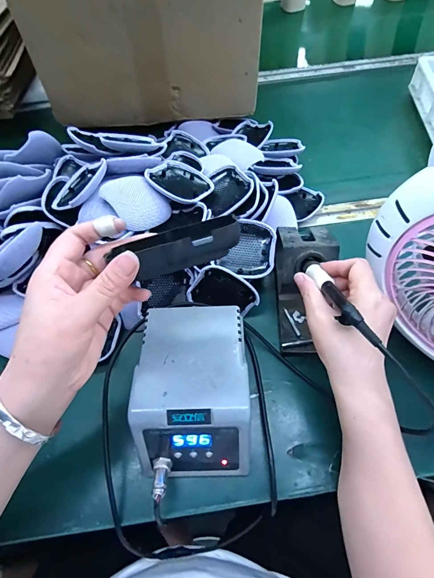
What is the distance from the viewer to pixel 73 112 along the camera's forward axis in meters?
0.646

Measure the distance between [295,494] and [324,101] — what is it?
75.4 cm

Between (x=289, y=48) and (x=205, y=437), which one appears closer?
(x=205, y=437)

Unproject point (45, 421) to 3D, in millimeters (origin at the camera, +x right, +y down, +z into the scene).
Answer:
(-133, 103, 249)

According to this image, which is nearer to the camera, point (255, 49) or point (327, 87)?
point (255, 49)

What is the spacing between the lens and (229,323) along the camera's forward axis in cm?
34.7

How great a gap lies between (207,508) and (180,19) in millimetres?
702

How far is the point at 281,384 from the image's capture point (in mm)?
391

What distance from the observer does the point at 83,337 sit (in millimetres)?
233

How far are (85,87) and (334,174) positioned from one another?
20.01 inches

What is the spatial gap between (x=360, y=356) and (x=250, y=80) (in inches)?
21.65

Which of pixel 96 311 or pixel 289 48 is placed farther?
pixel 289 48

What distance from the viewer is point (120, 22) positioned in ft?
1.759

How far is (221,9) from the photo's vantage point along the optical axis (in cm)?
52.3

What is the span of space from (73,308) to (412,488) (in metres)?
0.329

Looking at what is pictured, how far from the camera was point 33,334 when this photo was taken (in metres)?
0.224

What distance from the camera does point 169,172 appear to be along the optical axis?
1.463 feet

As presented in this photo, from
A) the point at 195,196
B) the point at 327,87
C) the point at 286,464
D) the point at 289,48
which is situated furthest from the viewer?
the point at 289,48

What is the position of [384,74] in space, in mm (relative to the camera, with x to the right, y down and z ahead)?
(389, -499, 744)

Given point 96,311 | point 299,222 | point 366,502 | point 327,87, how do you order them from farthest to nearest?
point 327,87 > point 299,222 > point 366,502 > point 96,311

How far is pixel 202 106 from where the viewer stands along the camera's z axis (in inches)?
24.62

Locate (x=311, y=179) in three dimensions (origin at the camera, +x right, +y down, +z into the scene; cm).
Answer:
(17.2, -20.0, 58.1)

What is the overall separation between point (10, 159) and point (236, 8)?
0.431m
